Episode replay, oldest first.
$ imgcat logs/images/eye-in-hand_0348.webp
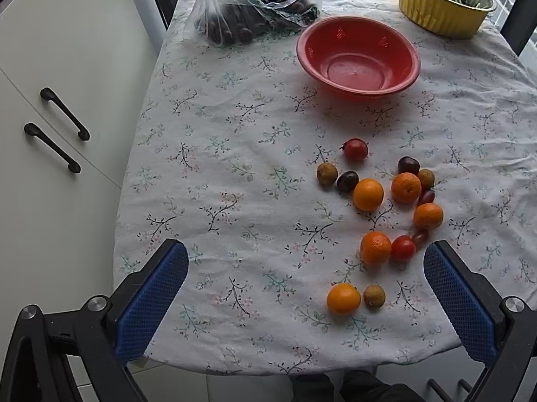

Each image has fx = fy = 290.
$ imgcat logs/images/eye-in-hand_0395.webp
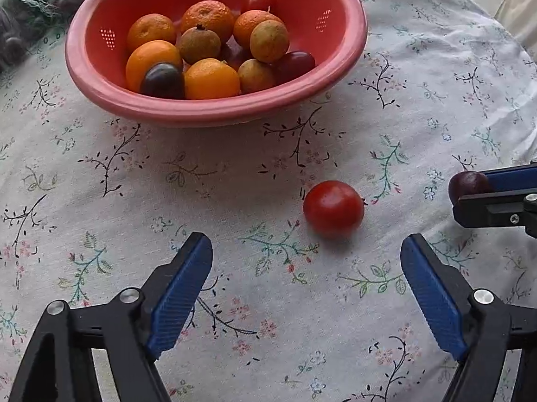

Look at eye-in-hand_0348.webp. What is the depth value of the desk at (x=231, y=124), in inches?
16.5 in.
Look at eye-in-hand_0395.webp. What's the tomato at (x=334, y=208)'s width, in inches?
1.3 in.
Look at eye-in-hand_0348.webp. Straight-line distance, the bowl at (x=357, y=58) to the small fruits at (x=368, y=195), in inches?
10.8 in.
